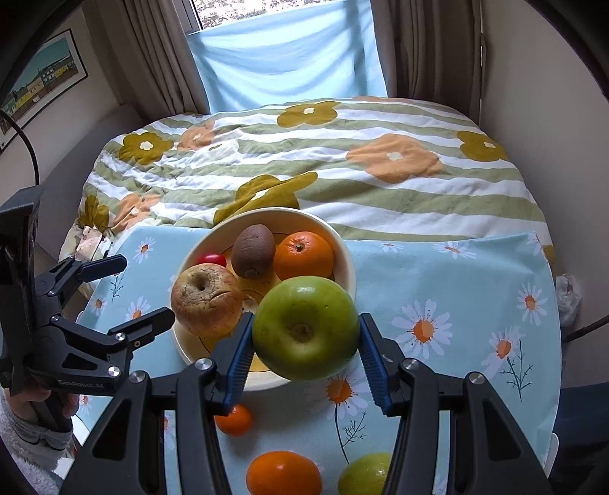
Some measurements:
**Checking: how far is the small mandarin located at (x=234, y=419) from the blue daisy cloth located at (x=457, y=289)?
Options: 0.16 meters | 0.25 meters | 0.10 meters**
0.25 meters

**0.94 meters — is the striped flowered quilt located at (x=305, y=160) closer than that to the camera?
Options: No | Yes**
Yes

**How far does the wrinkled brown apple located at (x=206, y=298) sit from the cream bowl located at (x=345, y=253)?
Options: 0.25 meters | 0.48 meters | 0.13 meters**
0.13 meters

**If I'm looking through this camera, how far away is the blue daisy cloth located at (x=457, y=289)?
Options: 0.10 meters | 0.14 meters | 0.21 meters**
0.21 meters

